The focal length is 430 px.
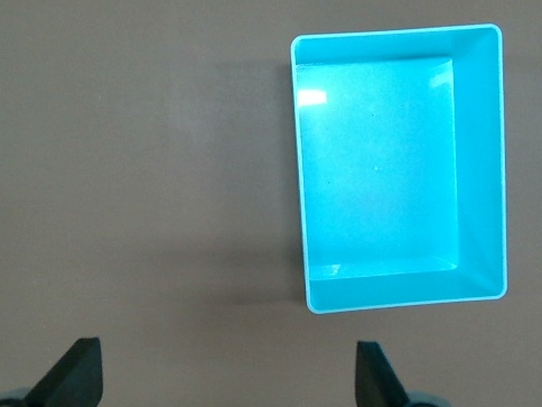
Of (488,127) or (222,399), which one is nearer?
(488,127)

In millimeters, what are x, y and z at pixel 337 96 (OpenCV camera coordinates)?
(90, -145, 589)

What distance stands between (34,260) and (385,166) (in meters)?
0.504

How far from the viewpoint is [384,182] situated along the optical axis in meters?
0.605

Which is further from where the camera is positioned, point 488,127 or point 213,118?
point 213,118

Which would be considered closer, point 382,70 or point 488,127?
point 488,127

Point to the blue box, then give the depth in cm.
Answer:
(482, 159), 54.7 cm

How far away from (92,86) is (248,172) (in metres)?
0.238

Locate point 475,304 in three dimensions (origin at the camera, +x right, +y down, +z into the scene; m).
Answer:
(0.293, 0.144, 0.627)

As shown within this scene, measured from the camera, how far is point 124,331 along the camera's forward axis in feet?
1.994

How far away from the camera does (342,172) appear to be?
600 millimetres

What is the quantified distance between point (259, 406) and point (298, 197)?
0.306 meters

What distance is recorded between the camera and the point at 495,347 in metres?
0.635

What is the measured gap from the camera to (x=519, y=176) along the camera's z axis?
61.1cm

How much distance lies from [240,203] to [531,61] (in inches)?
17.57

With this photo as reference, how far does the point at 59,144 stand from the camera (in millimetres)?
578

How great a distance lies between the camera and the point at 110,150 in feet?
1.908

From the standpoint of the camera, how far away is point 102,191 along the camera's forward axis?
587mm
